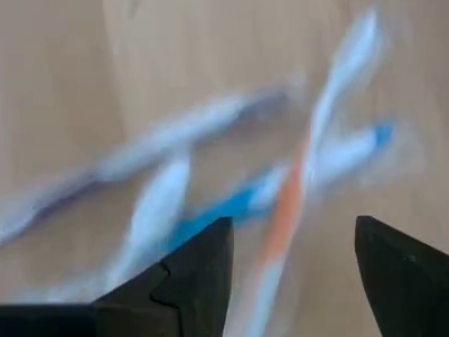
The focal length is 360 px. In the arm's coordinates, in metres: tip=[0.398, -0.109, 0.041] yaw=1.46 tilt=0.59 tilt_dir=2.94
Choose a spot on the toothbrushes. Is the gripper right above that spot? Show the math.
Toothbrushes: at (284, 194)
Going straight down, the gripper lands at: (278, 235)
Gap right in the picture: about 0.003 m
Gap up in the picture: about 0.017 m
Picture right, in the arm's axes = (cos(yaw), sin(yaw)) = (cos(1.46), sin(1.46)) = (0.111, 0.994)
Picture up, in the arm's axes = (-sin(yaw), cos(yaw)) = (-0.994, 0.111)
Move = gap right * picture right + gap up * picture up = 0.003 * (0.111, 0.994) + 0.017 * (-0.994, 0.111) = (-0.017, 0.005) m
Target = tip + move = (0.398, -0.109) + (-0.017, 0.005) = (0.381, -0.104) m
Length of the move = sqrt((-0.017)^2 + 0.005^2) = 0.018 m
Lined up (within 0.02 m)? 0.018 < 0.02, so yes
